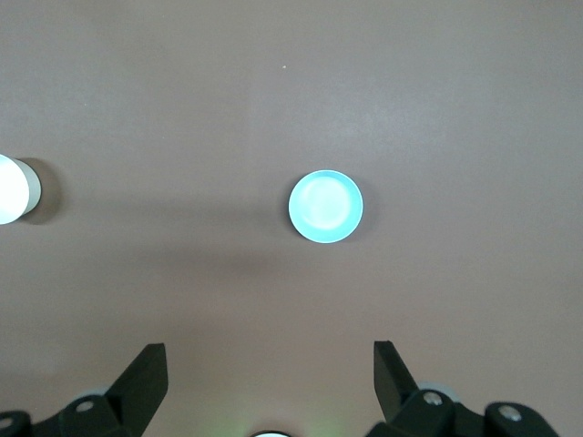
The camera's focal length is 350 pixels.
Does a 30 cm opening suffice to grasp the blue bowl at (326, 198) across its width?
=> yes
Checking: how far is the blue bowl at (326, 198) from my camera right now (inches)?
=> Its depth is about 23.7 in.
